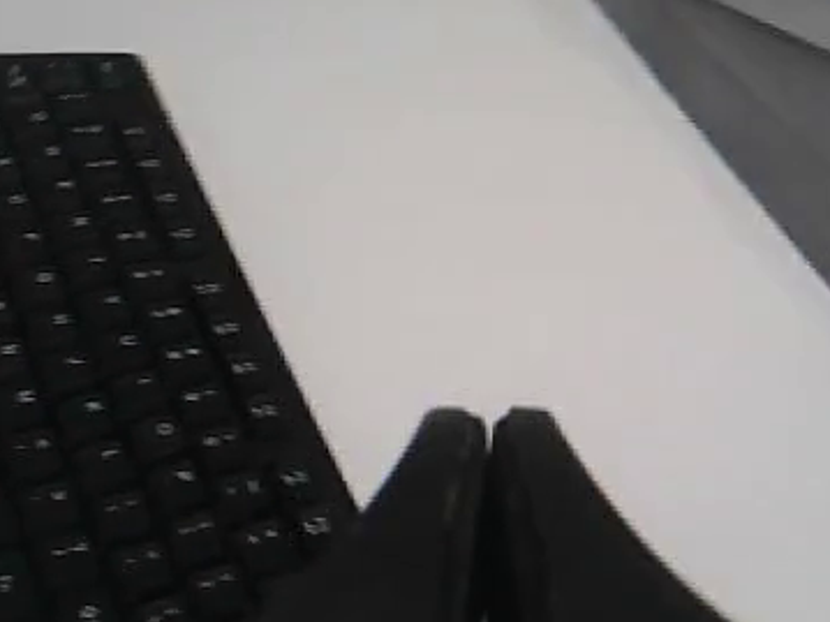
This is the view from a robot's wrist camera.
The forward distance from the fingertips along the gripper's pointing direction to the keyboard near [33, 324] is twenty-six centimetres.
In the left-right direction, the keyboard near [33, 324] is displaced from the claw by fifteen centimetres to the left.
